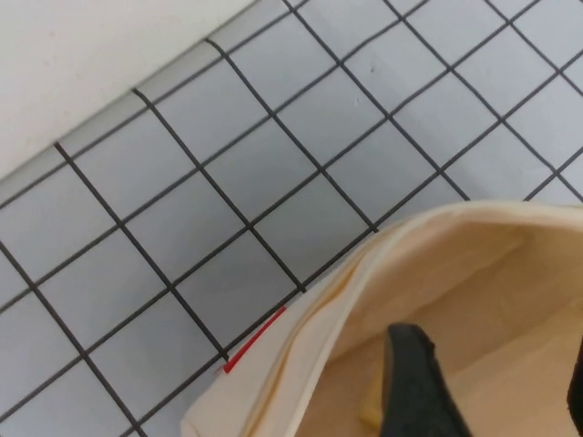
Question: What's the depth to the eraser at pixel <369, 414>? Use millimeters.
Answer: 267 mm

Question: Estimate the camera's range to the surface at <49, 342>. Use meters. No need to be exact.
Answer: 0.27 m

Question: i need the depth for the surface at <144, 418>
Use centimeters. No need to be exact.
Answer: 26 cm

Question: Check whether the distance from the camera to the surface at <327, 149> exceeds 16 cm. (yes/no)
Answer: Yes

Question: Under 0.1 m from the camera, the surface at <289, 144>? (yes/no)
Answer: No

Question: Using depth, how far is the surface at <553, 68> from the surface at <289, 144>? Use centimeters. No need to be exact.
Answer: 17 cm

